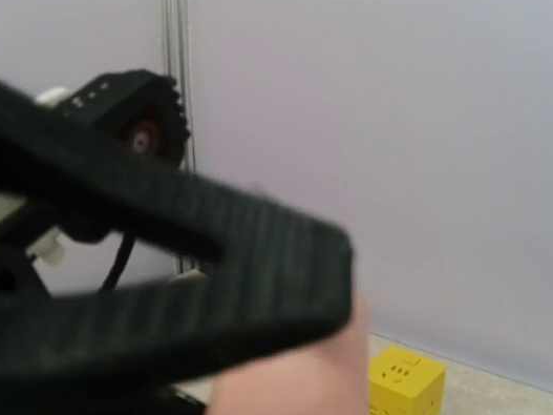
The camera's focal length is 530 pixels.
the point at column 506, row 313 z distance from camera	586mm.
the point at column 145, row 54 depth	809mm.
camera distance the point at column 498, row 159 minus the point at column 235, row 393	475mm.
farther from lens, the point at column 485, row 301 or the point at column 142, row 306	The point at column 485, row 301.
